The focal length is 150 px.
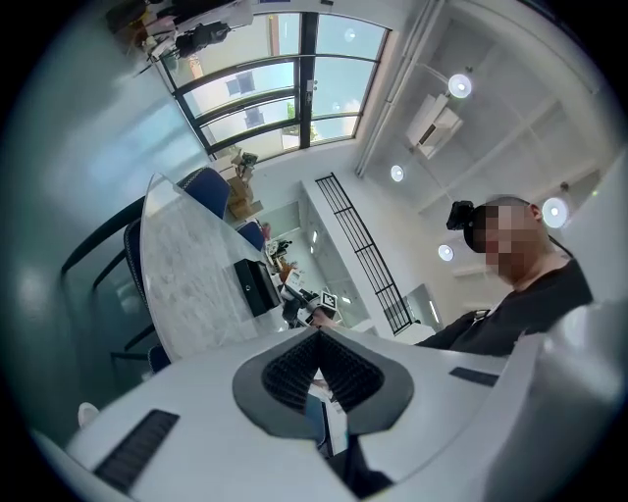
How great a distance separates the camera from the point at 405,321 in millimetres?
4146

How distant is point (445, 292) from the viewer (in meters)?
4.056

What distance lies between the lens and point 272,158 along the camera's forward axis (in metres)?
3.737

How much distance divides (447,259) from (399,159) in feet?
11.927

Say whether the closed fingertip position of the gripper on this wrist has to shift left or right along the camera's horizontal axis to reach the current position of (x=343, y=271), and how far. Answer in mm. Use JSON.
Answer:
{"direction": "right", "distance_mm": 902}

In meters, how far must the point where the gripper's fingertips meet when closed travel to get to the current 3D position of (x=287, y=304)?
0.393

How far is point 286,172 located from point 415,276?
5.308 metres

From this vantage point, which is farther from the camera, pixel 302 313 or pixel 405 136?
pixel 405 136

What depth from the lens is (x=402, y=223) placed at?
4689 millimetres

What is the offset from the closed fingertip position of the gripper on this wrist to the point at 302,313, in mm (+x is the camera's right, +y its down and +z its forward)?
(-46, 136, 336)

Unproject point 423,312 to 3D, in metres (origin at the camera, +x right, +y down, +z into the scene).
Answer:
(3.747, 2.049, 4.271)

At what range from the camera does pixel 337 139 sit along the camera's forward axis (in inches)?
158.03

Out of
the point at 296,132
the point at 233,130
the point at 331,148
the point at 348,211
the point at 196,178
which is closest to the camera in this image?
the point at 196,178

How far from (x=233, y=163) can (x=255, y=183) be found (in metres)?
1.360

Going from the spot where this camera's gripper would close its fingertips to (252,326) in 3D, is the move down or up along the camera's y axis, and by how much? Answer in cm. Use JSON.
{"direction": "down", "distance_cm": 21.0}

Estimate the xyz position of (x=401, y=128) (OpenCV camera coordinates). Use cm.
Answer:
(257.1, -369.4, 325.5)

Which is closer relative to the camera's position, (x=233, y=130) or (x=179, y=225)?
(x=179, y=225)

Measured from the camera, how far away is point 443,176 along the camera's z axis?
129.26 inches

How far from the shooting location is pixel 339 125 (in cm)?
352.2

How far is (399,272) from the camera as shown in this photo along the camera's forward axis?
4.348 metres

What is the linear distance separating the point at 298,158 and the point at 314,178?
1.214 metres

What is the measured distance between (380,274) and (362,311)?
4.251 feet

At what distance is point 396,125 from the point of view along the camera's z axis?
3.281 m

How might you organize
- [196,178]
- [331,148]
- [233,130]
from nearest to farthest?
1. [196,178]
2. [233,130]
3. [331,148]

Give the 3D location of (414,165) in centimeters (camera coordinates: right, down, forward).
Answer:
(326.9, -289.9, 391.9)

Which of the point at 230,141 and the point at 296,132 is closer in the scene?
the point at 230,141

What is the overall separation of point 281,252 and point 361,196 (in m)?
3.848
